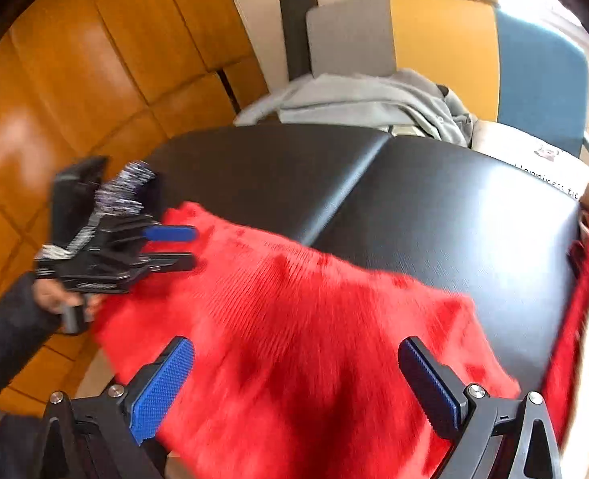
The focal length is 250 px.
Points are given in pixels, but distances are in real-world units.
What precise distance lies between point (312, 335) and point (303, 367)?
0.025 m

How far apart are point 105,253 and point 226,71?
1.329m

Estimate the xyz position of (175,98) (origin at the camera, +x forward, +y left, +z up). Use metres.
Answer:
(0.934, 0.561, 0.688)

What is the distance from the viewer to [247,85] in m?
1.226

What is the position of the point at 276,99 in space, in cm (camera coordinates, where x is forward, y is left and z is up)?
(81.0, 6.6, 52.3)

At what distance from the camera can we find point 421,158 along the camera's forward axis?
0.337m

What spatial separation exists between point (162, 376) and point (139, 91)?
1.196 meters

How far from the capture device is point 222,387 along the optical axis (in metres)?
0.163

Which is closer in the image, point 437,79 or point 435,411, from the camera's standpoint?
point 435,411

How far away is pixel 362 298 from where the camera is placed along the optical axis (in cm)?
16.9

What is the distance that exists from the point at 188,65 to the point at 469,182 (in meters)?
1.273

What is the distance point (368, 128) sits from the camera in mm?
435

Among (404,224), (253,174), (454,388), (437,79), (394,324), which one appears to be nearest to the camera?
(454,388)

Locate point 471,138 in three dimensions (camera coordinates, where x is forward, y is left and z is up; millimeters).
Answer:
(569, -540, 331)

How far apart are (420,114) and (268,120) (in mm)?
508

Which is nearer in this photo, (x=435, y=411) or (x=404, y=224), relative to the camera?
(x=435, y=411)

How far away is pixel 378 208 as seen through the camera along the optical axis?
0.959 feet

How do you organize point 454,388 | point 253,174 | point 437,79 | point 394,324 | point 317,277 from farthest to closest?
point 437,79 > point 253,174 > point 317,277 > point 394,324 > point 454,388

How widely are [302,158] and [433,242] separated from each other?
0.267 metres

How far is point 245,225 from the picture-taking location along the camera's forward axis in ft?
1.112

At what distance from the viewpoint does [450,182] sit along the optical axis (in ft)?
0.948

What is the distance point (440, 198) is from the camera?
0.904 feet

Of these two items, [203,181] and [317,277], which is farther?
[203,181]
